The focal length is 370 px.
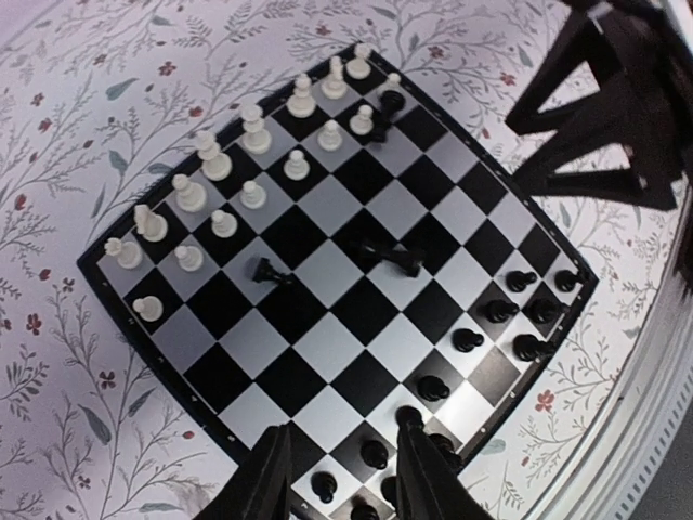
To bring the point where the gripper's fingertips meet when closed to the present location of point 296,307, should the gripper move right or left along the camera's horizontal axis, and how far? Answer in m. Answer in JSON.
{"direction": "left", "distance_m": 0.029}

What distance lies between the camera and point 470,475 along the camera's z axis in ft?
0.735

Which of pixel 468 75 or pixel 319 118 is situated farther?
pixel 468 75

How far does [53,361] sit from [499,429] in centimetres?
33.2

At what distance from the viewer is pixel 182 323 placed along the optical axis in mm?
210

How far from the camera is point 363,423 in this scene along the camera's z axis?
20.9 cm

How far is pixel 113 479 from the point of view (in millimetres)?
193

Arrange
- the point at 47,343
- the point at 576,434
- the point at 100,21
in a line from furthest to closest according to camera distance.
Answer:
1. the point at 100,21
2. the point at 576,434
3. the point at 47,343

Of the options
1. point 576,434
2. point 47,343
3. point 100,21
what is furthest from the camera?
point 100,21

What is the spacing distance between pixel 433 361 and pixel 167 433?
0.183 metres

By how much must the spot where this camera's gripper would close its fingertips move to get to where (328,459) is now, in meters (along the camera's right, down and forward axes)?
(-0.010, 0.073, 0.108)

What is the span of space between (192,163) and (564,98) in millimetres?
357

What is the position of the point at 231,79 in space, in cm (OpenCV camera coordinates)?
(-9.2, -14.3, 27.0)

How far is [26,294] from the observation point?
212mm

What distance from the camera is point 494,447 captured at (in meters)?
0.230

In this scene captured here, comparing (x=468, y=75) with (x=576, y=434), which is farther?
(x=468, y=75)

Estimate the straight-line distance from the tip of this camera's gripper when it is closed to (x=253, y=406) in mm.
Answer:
130

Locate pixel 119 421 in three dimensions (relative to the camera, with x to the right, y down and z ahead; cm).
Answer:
(-15.4, 11.5, 20.4)

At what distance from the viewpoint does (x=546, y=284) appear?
0.245 meters

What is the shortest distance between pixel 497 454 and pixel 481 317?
4.22 inches

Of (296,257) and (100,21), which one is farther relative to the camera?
(100,21)

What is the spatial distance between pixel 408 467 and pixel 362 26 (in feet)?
1.126

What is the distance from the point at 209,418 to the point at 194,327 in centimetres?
5.7

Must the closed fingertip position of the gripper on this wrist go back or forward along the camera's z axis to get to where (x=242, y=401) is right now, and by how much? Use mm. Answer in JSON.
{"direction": "forward", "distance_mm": 111}

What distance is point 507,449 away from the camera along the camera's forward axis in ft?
0.757

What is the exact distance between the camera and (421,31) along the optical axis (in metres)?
0.307

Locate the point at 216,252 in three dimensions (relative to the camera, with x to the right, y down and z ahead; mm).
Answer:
(-80, -1, 222)
